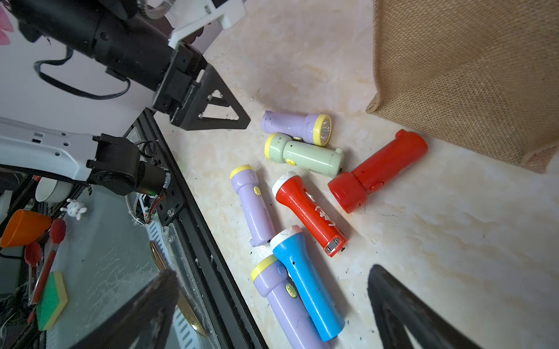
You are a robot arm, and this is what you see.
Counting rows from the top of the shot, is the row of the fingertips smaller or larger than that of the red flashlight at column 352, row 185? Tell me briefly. The row number is larger for the fingertips.
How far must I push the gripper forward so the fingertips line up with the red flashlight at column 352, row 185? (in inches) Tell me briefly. 5.8 inches along the approach axis.
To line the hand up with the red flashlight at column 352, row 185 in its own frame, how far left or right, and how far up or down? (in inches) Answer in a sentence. Go 3.9 inches right and 1.5 inches down.
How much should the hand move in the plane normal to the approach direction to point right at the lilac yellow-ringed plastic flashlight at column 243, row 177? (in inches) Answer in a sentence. Go 1.9 inches left and 2.7 inches down.
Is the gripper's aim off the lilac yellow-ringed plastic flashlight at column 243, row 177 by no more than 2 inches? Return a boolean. False
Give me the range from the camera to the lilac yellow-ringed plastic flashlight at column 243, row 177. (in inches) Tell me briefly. Estimated at 12.6 inches.
